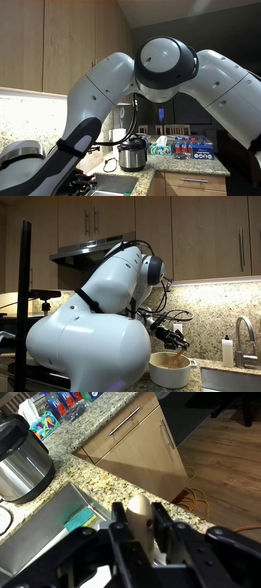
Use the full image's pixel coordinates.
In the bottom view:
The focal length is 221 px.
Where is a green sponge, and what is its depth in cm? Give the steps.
Pixel: (81, 519)
Endpoints: (68, 531), (91, 510)
Size in the image = √((91 - 68)² + (531 - 510)²) = 31 px
Physical size ≈ 11.4 cm
Depth = focal length · physical size / size in the image = 221 · 11.4 / 31 = 81.3 cm
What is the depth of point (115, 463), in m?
1.123
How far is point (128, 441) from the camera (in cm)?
110.3
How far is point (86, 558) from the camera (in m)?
0.121
